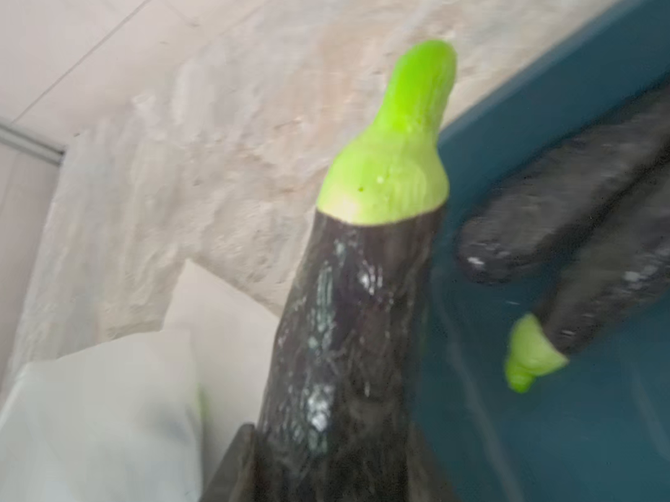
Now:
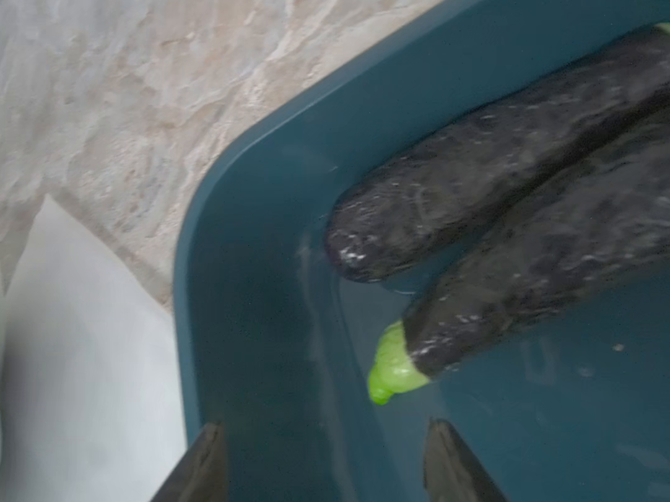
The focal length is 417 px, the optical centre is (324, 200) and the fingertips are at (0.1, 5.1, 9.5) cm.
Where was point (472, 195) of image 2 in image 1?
[579, 200]
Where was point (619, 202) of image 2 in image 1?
out of view
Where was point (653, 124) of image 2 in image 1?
out of view
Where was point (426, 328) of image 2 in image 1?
[557, 312]
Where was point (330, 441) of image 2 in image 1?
[478, 429]
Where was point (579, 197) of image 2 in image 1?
out of view
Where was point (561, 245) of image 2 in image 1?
[666, 224]
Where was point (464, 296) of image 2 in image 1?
[588, 280]
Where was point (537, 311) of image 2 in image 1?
[655, 283]
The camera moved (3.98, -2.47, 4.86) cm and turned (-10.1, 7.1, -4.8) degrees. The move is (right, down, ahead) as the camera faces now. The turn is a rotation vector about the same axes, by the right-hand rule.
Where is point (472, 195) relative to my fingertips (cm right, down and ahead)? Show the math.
In image 1: (579, 200)
Lens distortion: small
Without the rotation = (579, 200) rotated by (10.1, -7.1, 4.8) degrees = (517, 146)
Shift in y = 146 - 195 = -49 px
Pixels from centre = 146 - 200 = -54 px
Depth = (focal length * move down - pixels from centre * move ahead) / shift = (417 * (-2.47) - (-54) * 4.86) / (-49) = (-1029.99 - (-262.44)) / (-49) = -767.55 / (-49) = 15.7 cm
Right of the camera = (x - centre x) * depth / focal length = (472 - 324) * 15.7 / 417 = 5.6 cm
Down from the camera = (y - centre y) * depth / focal length = (195 - 200) * 15.7 / 417 = -0.2 cm
Offset = (right, down, depth) - fingertips = (5.6, -0.2, 15.7) - (0.1, 5.1, 9.5) = (5.5, -5.3, 6.2) cm
Between the fingers? no
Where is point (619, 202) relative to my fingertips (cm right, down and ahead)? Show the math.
In image 1: out of view, so can't triangulate
Depth by eye ~ 13.0 cm
Right of the camera = (x - centre x) * depth / focal length = (619 - 324) * 13.0 / 417 = 9.2 cm
Down from the camera = (y - centre y) * depth / focal length = (202 - 200) * 13.0 / 417 = 0.1 cm
Offset = (right, down, depth) - fingertips = (9.2, 0.1, 13.0) - (0.1, 5.1, 9.5) = (9.1, -5.0, 3.5) cm
Between the fingers? no
